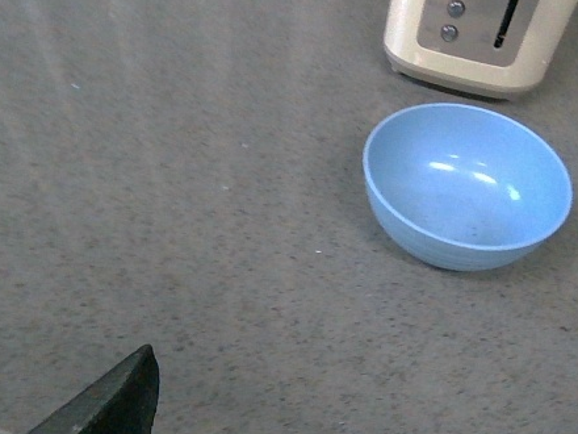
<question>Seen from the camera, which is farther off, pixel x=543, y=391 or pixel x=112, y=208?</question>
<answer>pixel x=112, y=208</answer>
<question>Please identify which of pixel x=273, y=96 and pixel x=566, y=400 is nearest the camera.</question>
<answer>pixel x=566, y=400</answer>
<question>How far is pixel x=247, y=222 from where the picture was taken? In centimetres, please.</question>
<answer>37.0</answer>
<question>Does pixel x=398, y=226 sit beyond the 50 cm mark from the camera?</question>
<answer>no</answer>
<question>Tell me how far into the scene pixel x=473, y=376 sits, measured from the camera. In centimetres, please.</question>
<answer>29.3</answer>
